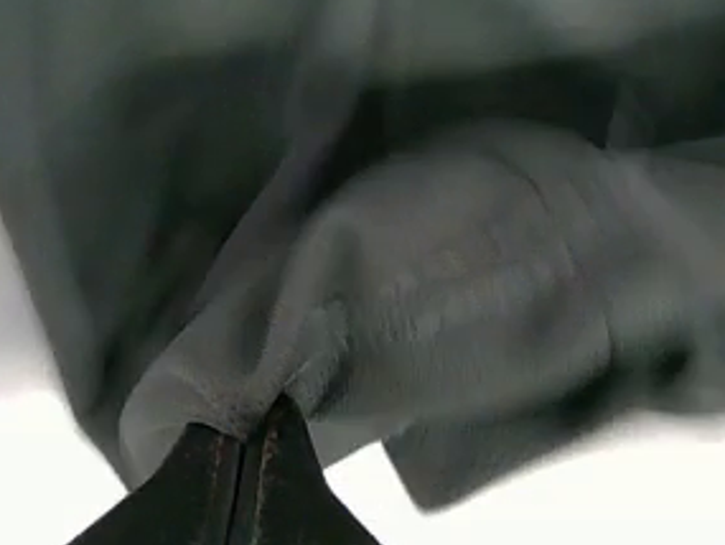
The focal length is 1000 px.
How far is point (x=723, y=3) to point (x=721, y=457)? Give it in millimetres. Return JSON.
=> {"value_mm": 215}
How far away does point (x=476, y=105) sit from the point where this was shot? Give it in millimetres. Return JSON.
=> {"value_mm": 239}
What is the depth value of point (x=721, y=457)? Give it in millimetres. Return JSON.
=> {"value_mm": 406}
